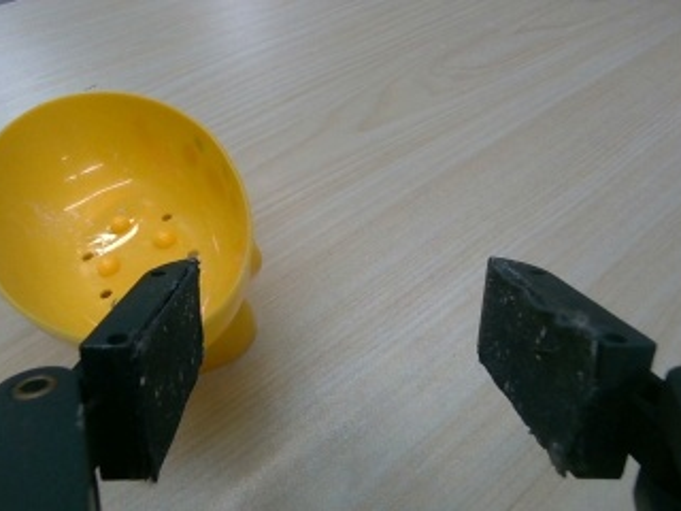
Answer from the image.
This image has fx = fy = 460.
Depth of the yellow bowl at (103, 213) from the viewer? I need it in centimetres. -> The depth is 17.4 centimetres.
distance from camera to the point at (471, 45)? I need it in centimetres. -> Approximately 33.4 centimetres.
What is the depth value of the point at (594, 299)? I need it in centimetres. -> Looks like 18.7 centimetres.
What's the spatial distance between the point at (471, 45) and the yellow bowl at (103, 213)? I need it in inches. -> Around 11.0 inches.
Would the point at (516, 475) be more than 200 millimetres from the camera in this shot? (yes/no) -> no
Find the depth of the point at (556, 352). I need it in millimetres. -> Somewhere near 79 millimetres.
